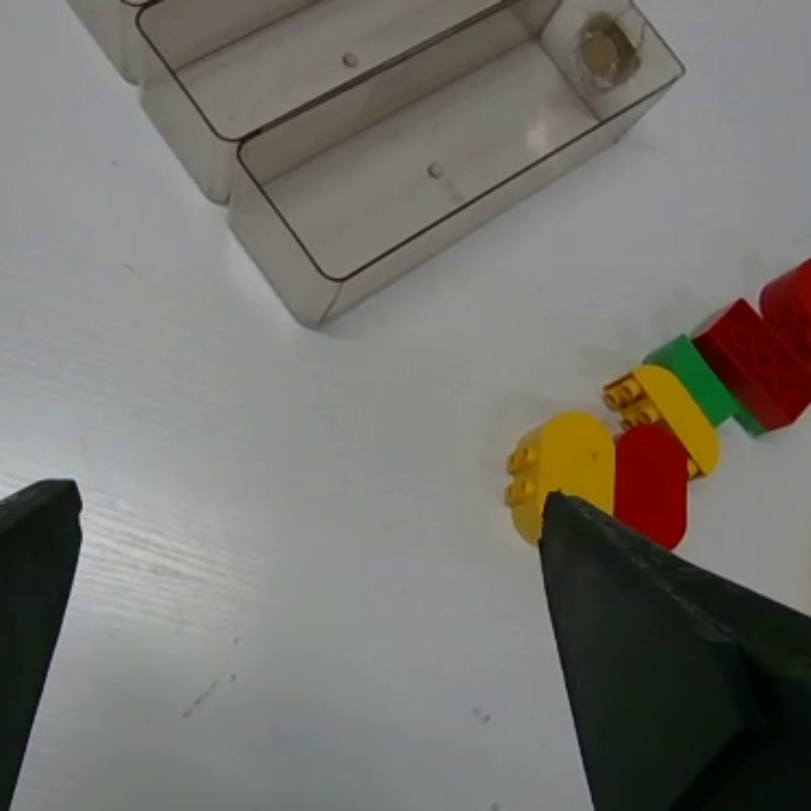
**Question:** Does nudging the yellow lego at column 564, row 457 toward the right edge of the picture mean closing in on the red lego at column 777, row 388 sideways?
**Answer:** yes

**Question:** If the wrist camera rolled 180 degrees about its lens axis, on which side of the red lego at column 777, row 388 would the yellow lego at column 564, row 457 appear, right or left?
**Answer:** right

